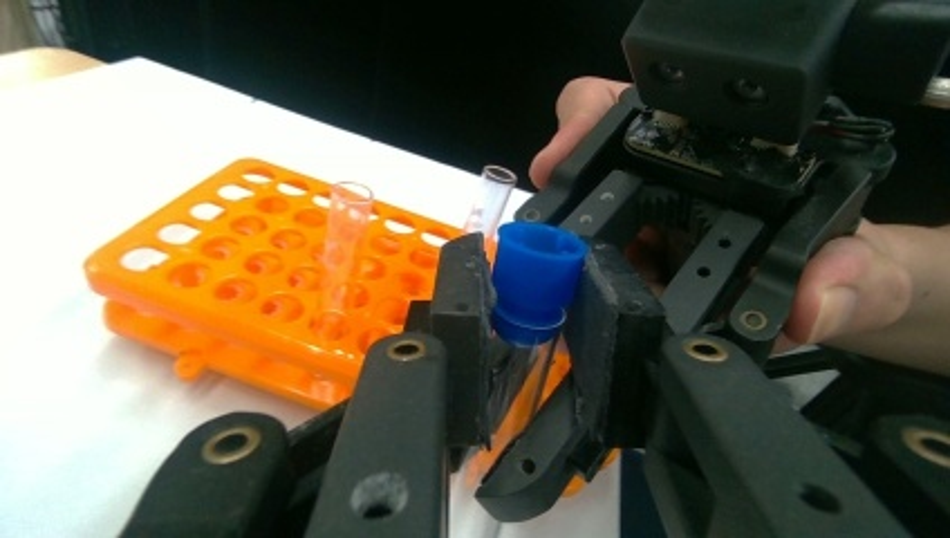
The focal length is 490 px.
Input: Compared with the blue cap seen at (538, 254), is the orange rack seen at (209, 276) farther from the camera or closer to it?
Output: farther
Input: Horizontally in the photo, is the path from the orange rack seen at (209, 276) to the blue cap seen at (538, 254) to the right or to the left?
Output: right
Input: Is the blue cap seen at (538, 254) narrow enough relative to a 3 cm gripper opening? Write 1 for yes and 0 for no.
Output: 1
